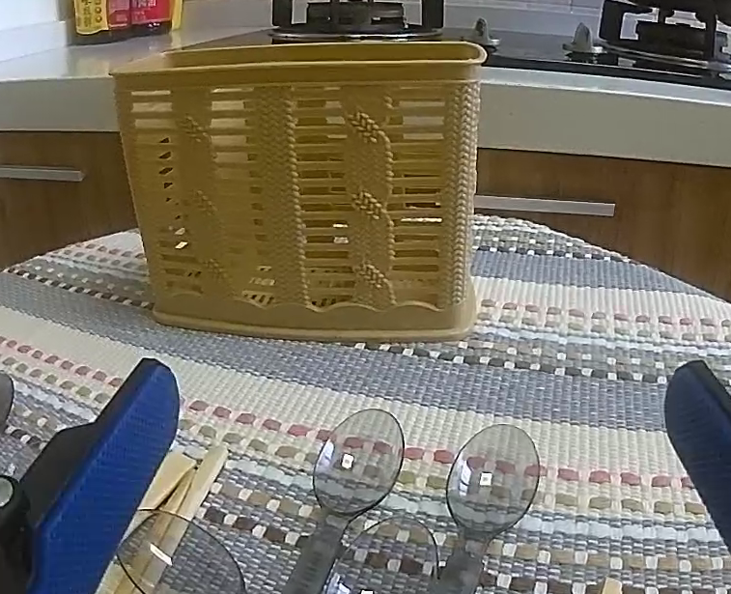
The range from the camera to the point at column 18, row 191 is 55 centimeters.
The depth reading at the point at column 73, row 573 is 7 centimeters.
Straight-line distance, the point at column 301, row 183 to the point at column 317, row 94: 4 centimeters.
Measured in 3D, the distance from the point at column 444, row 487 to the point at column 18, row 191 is 54 centimeters.
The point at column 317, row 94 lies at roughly 25 centimeters from the camera.
